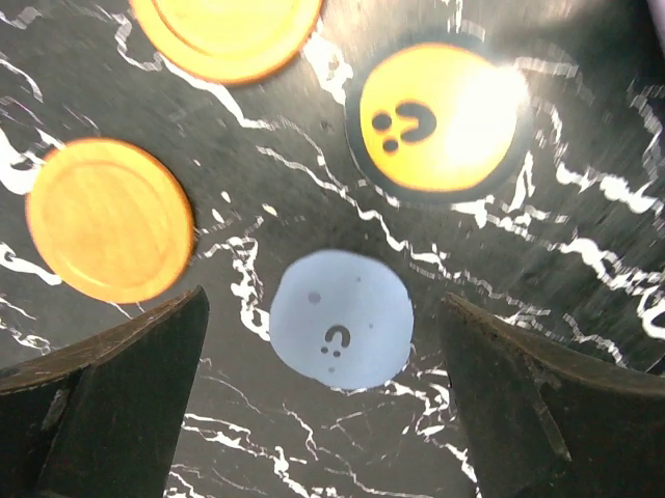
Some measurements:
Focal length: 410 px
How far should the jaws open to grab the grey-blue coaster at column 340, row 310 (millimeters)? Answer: 81
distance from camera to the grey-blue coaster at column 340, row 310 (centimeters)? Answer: 23.0
